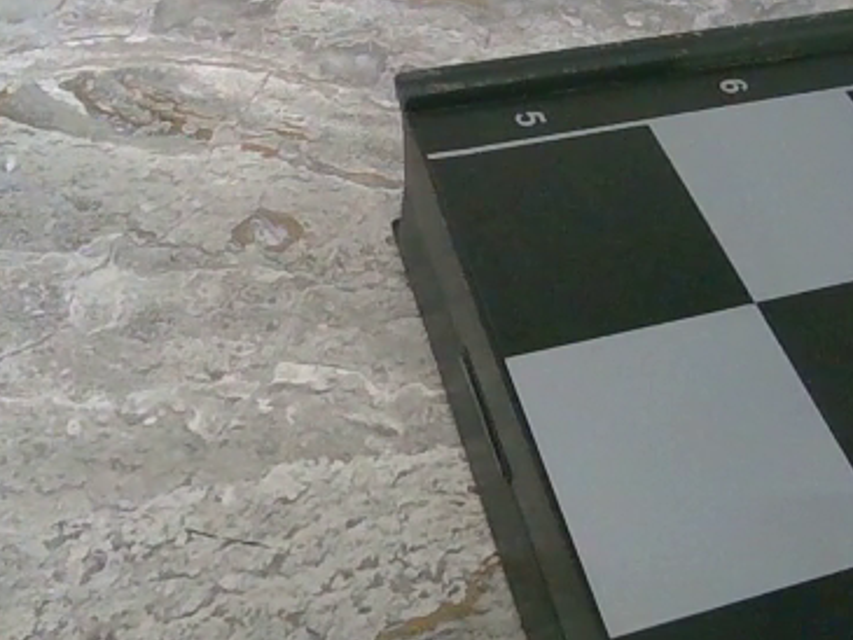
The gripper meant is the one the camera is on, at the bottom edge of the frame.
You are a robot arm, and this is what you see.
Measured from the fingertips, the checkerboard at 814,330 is 7.4cm away.
